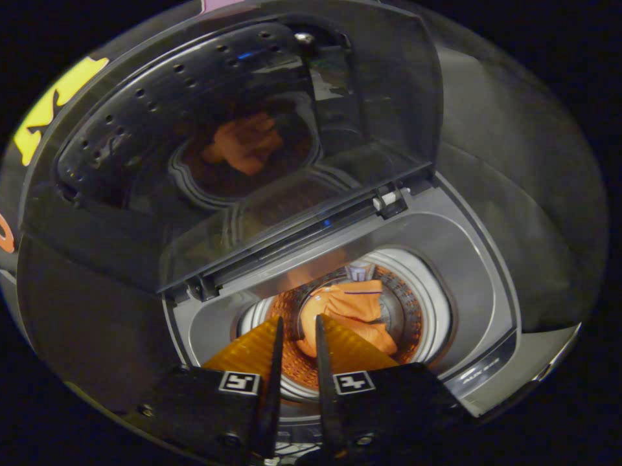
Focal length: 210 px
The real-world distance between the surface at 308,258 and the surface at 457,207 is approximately sixteen centimetres.
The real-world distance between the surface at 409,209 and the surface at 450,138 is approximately thirty-six centimetres.
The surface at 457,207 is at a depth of seventeen centimetres.
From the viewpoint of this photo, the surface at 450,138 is thirty-five centimetres away.
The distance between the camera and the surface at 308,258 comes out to eighteen centimetres.
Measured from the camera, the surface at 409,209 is eighteen centimetres away.
